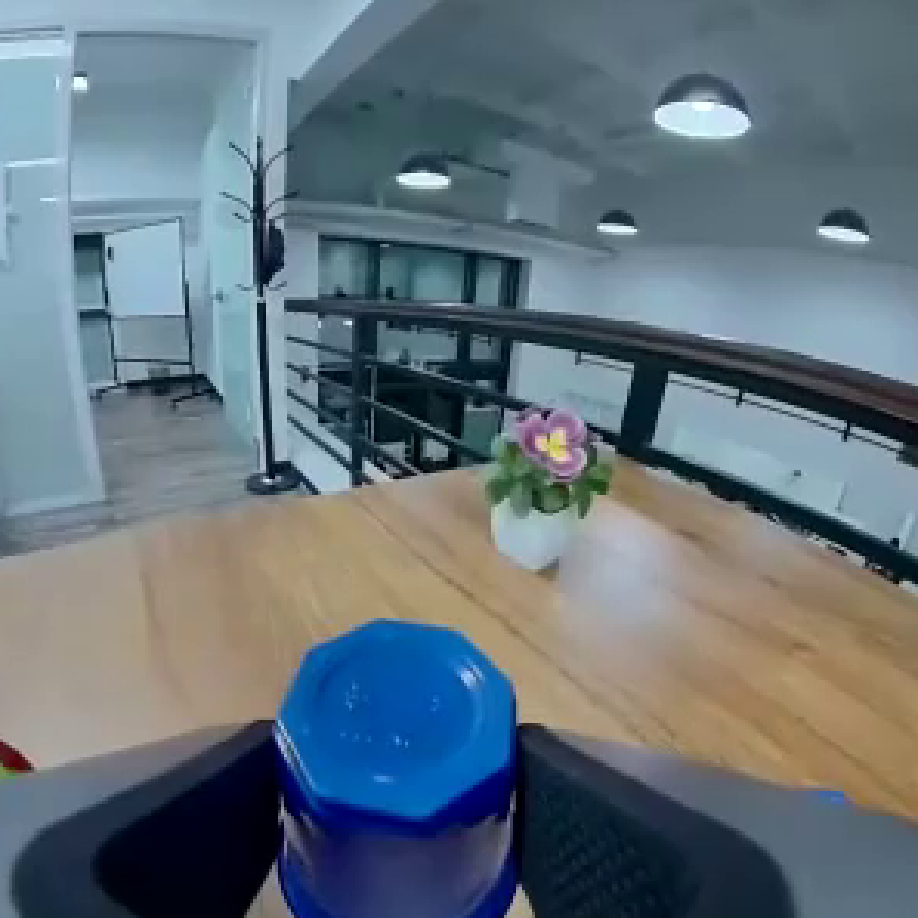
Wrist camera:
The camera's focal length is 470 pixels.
Query: How wide is the small potted flower where the fingers would close on it? In centimetres, please.
Result: The true width of the small potted flower is 9.4 cm.
Query: Give me the longest visible dimension of the small potted flower. In centimetres, please.
Result: Along its longest axis, the small potted flower measures 13.8 cm.
